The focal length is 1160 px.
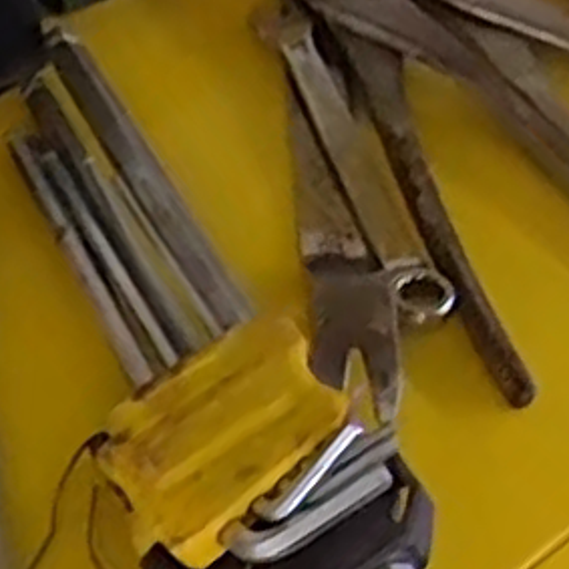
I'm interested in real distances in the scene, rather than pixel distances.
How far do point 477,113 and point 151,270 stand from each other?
11.3 cm

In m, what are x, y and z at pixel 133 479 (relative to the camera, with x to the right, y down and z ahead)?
(-0.030, 0.039, 0.232)

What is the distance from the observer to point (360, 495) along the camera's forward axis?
0.214m

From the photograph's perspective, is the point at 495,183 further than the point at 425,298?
Yes

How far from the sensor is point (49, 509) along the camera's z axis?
0.793ft

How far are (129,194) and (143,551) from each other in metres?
0.104

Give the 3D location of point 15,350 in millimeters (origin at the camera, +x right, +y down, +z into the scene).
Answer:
(-61, 15, 270)

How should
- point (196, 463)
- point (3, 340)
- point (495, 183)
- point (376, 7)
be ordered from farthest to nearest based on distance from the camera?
point (376, 7)
point (495, 183)
point (3, 340)
point (196, 463)

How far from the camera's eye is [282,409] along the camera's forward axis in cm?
22.8

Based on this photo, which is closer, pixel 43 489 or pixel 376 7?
pixel 43 489

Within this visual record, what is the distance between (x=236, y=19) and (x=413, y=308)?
0.422 feet

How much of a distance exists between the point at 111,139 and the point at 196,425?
0.106 meters

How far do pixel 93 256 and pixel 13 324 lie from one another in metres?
0.024

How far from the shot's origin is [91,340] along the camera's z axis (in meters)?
0.265

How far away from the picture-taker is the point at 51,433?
25.3 centimetres

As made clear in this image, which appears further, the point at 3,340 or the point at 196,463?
the point at 3,340

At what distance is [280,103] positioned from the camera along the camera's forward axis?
34.0 centimetres

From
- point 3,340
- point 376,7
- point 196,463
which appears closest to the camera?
point 196,463

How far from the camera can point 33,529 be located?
24.0cm

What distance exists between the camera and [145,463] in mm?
232

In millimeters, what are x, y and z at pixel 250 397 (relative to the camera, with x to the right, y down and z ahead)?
(-7, 23, 233)

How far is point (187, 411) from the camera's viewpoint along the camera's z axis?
23.5cm

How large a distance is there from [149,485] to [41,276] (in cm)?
7.3
